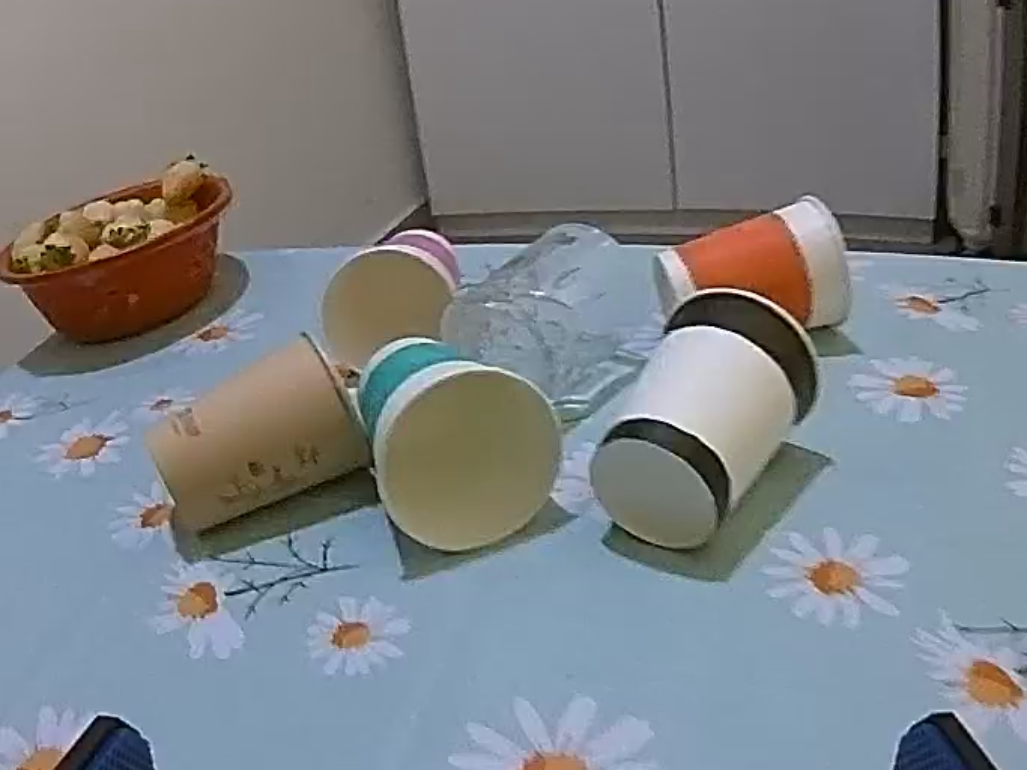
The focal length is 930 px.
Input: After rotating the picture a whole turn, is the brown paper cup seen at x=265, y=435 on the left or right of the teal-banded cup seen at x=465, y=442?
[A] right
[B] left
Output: B
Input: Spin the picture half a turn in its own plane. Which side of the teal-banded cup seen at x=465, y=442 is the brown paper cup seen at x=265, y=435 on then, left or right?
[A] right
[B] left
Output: A
